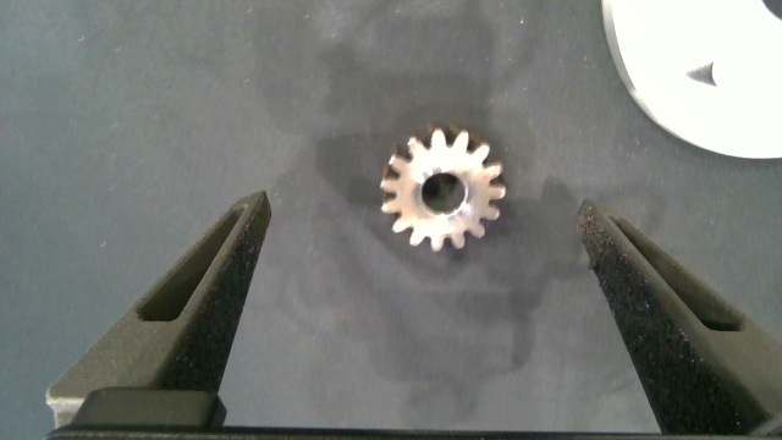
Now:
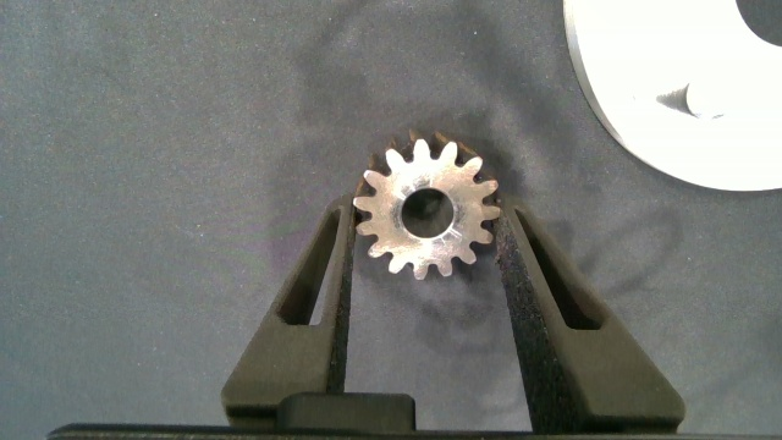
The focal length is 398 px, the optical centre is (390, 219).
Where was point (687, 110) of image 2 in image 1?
[712, 83]
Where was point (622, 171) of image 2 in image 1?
[651, 142]
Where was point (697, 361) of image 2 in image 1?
hidden
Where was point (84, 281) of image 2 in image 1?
[178, 243]
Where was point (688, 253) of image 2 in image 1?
[711, 217]
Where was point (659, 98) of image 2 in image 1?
[688, 73]
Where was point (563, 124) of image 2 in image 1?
[598, 100]
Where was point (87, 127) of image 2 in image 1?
[188, 109]
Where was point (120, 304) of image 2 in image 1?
hidden
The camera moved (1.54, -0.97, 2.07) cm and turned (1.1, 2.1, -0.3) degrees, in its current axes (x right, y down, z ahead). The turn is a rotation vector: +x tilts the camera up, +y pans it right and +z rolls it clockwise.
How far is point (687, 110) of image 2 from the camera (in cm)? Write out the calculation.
Same point in image 1: (712, 83)
Lens distortion: small
With the camera's turn undone = (712, 83) rotated by (-1.1, -2.1, 0.3) degrees = (687, 97)
Shift in y = 97 - 110 = -13 px
Pixels from centre = 97 - 219 = -122 px
Depth = (focal length * move down - pixels from centre * move ahead) / shift = (398 * (-0.97) - (-122) * 2.07) / (-13) = (-386.06 - (-252.54)) / (-13) = -133.52 / (-13) = 10.3 cm
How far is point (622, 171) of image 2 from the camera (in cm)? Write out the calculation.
Same point in image 1: (651, 142)
Lens distortion: small
With the camera's turn undone = (651, 142) rotated by (-1.1, -2.1, 0.3) degrees = (630, 153)
Shift in y = 153 - 171 = -18 px
Pixels from centre = 153 - 219 = -66 px
Depth = (focal length * move down - pixels from centre * move ahead) / shift = (398 * (-0.97) - (-66) * 2.07) / (-18) = (-386.06 - (-136.62)) / (-18) = -249.44 / (-18) = 13.9 cm
